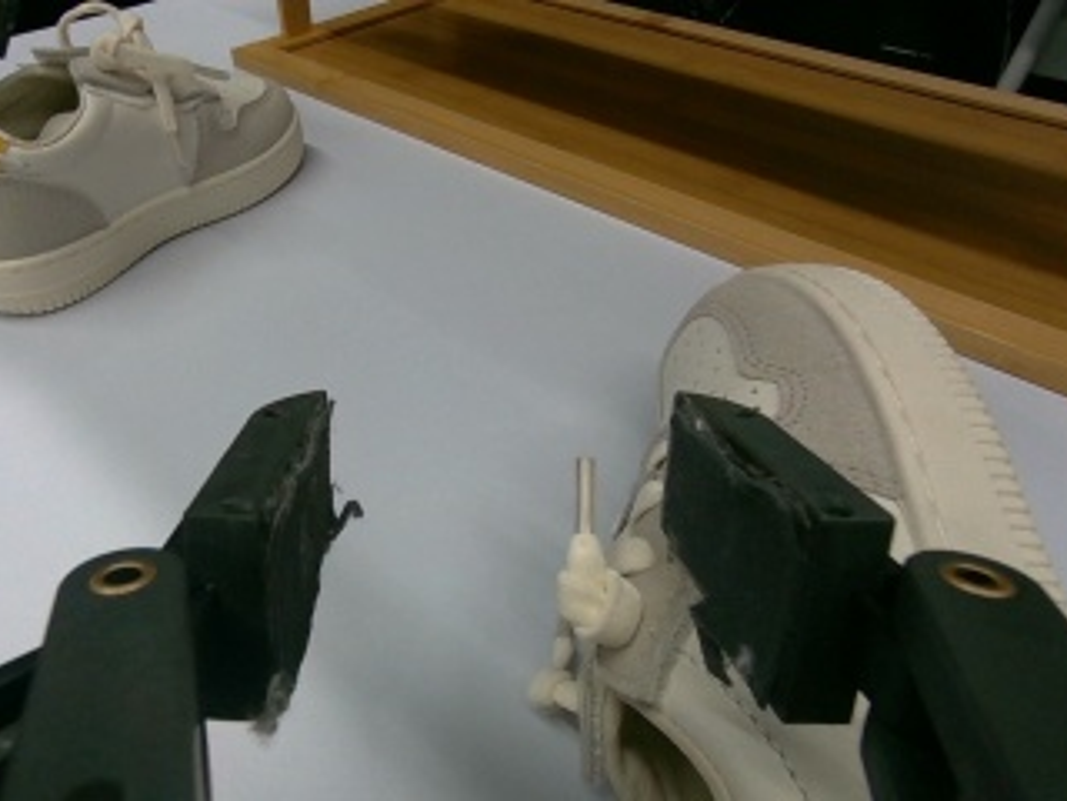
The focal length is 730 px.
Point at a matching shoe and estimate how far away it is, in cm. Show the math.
Location: (125, 141)
Edges: (45, 50), (148, 248)
Size in pixels = sqrt((148 - 45)^2 + (248 - 50)^2) = 223 px
Real size ≈ 8.1 cm
Depth = focal length * real size / size in pixels = 730 * 8.1 / 223 = 26.5 cm
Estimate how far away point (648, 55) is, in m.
0.427
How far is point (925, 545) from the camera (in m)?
0.107
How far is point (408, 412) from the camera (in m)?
0.222
